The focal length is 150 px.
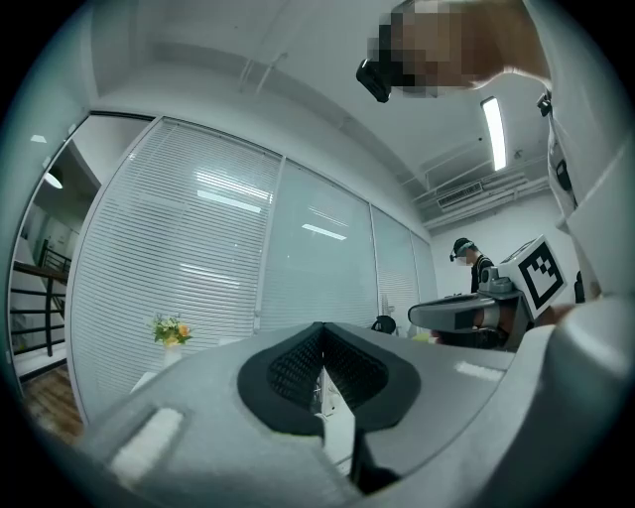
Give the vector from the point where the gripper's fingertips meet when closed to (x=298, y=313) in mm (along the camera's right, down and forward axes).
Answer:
(-140, 331, 786)

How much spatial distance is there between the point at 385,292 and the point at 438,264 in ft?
7.054

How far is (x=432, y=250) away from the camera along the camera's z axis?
9.222 feet

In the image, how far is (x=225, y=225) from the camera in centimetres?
79.5

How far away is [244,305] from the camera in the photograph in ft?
2.429

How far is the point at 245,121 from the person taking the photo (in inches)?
40.36

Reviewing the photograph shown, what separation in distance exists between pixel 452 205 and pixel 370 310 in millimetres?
2750

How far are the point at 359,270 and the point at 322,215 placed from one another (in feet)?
1.911

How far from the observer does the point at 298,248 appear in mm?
1023

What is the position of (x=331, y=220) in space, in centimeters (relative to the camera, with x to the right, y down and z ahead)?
(11.1, -27.4, 128.5)

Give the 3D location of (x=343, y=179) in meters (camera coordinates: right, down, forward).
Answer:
(0.275, -0.815, 1.560)

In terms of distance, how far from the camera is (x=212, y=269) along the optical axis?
698 mm

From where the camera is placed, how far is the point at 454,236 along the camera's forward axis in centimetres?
254.2

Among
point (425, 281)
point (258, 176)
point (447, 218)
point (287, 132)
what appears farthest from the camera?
point (447, 218)

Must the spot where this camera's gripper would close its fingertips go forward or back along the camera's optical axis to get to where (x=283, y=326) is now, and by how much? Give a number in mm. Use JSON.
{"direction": "forward", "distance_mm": 708}

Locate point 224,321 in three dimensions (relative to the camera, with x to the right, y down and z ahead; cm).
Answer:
(-48.7, 36.2, 65.7)

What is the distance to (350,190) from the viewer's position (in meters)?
1.552

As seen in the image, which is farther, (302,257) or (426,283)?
(426,283)

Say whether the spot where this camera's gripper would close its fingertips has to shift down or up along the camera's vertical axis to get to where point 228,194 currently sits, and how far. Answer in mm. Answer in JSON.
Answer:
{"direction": "up", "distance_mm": 423}

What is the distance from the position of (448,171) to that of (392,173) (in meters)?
1.149

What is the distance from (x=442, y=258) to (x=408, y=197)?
1452 millimetres

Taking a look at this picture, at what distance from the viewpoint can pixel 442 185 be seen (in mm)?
2235

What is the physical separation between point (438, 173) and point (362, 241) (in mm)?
2469

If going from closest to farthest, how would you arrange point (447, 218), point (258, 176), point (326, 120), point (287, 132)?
point (258, 176), point (287, 132), point (326, 120), point (447, 218)

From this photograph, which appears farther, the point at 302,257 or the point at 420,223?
the point at 420,223

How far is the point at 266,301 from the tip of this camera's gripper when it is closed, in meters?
0.801

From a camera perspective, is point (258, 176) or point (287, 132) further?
point (287, 132)
